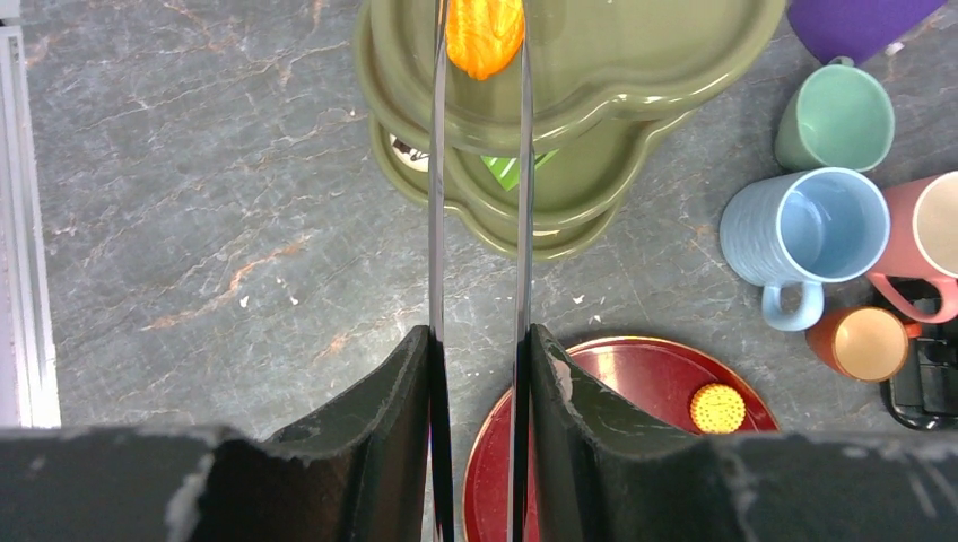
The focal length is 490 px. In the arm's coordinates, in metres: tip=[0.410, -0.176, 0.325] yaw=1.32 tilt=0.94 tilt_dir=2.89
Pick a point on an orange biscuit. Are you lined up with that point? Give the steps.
Orange biscuit: pixel (486, 40)
Spot straight below the gripper: (482, 310)
Gap right in the picture ≈ 0.002 m
Gap up in the picture ≈ 0.119 m
Picture right, in the arm's axes = (cos(yaw), sin(yaw)) = (cos(1.32), sin(1.32)) = (0.248, 0.969)
Picture up, in the arm's axes = (-sin(yaw), cos(yaw)) = (-0.969, 0.248)
Move = gap right × picture right + gap up × picture up = 0.002 × (0.248, 0.969) + 0.119 × (-0.969, 0.248) = (-0.115, 0.031) m
Target = tip + move = (0.410, -0.176) + (-0.115, 0.031) = (0.295, -0.145) m
Distance to move = √((-0.115)² + 0.031²) = 0.119 m
Lined up (within 0.02 m)? 0.119 ≥ 0.02, so no
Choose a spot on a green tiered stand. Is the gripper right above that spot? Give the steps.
Green tiered stand: pixel (633, 68)
Spot straight below the gripper: (482, 310)
Gap right in the picture ≈ 0.066 m
Gap up in the picture ≈ 0.110 m
Picture right, in the arm's axes = (cos(yaw), sin(yaw)) = (cos(1.32), sin(1.32)) = (0.248, 0.969)
Picture up, in the arm's axes = (-sin(yaw), cos(yaw)) = (-0.969, 0.248)
Move = gap right × picture right + gap up × picture up = 0.066 × (0.248, 0.969) + 0.110 × (-0.969, 0.248) = (-0.090, 0.091) m
Target = tip + move = (0.410, -0.176) + (-0.090, 0.091) = (0.320, -0.085) m
Distance to move = √((-0.090)² + 0.091²) = 0.128 m
Lined up (within 0.02 m)? 0.128 ≥ 0.02, so no
